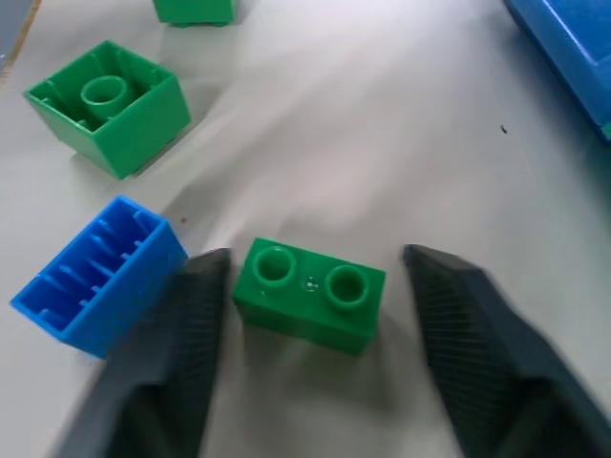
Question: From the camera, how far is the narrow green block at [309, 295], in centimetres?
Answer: 8.5

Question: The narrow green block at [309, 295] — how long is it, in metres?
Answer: 0.033

